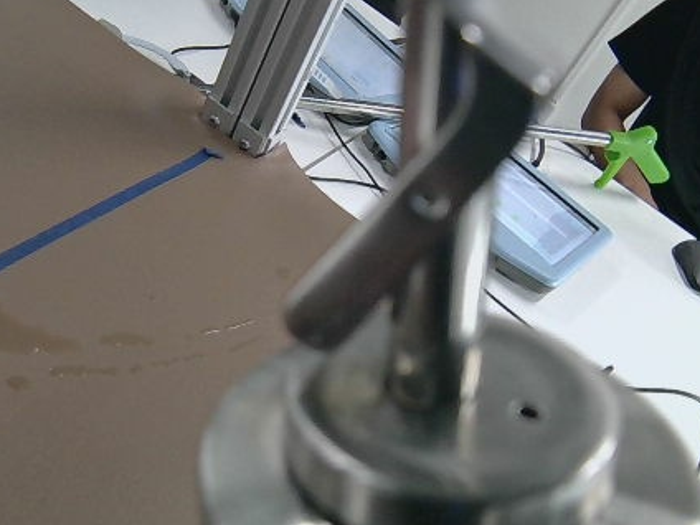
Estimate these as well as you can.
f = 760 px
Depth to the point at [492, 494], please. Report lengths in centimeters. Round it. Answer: It's 11 cm away.
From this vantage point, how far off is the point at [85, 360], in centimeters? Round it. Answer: It's about 43 cm away.
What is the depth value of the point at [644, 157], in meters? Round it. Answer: It's about 1.14 m away.
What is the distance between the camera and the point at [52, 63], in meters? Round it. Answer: About 0.61 m from the camera.
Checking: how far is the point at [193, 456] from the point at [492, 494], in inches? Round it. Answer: My estimate is 13 in.
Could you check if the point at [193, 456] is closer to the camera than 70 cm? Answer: yes
